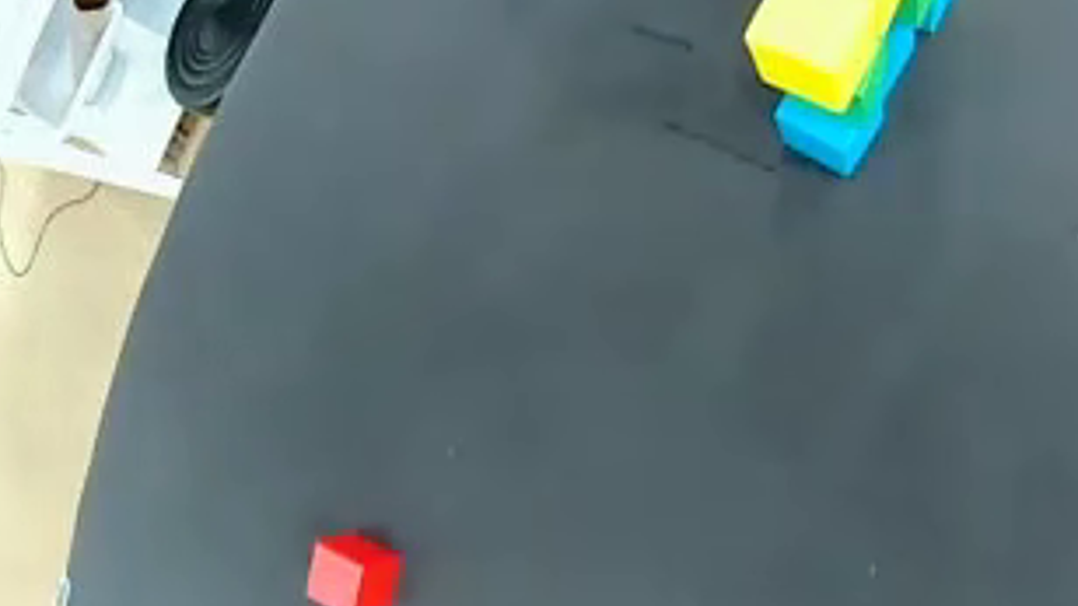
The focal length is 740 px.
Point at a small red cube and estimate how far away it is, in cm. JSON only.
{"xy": [358, 572], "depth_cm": 31.7}
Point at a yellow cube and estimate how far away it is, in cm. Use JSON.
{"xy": [817, 29], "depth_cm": 18.3}
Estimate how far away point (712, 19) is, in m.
0.285
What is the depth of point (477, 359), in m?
0.325
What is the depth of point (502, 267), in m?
0.321
